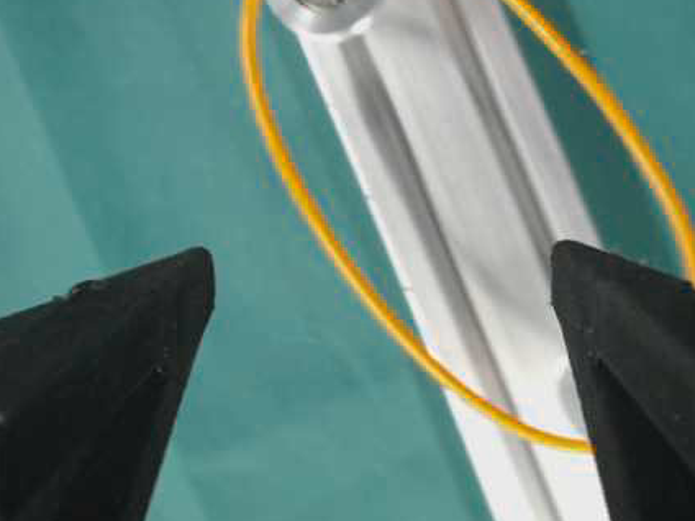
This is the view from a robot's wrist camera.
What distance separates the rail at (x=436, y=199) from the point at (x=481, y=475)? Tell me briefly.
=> Just about 8.3 centimetres.
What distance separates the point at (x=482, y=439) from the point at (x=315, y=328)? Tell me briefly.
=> Just about 6.6 centimetres.
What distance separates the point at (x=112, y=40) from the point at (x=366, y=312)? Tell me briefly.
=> Just about 12.0 centimetres.
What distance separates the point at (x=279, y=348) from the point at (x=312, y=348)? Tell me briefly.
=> Just about 1.1 centimetres.
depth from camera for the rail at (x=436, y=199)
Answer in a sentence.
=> Its depth is about 31.3 centimetres.
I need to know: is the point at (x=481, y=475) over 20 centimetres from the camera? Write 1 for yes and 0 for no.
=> 1
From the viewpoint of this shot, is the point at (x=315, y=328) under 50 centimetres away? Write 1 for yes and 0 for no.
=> 1
